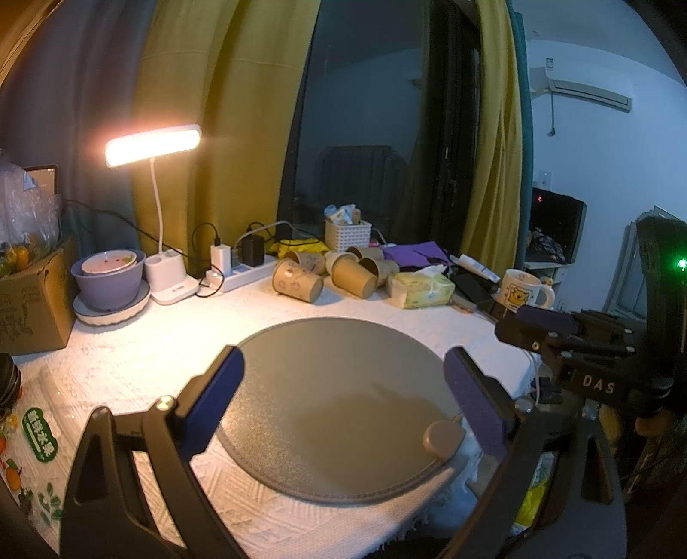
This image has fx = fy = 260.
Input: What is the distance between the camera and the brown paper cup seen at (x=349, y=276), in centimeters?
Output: 54cm
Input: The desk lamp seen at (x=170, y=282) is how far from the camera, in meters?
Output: 0.46m
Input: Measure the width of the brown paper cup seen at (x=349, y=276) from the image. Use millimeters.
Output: 59mm
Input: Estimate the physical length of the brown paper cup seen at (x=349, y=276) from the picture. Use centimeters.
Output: 10cm
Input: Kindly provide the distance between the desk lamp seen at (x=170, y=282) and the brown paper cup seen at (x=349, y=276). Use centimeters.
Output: 38cm
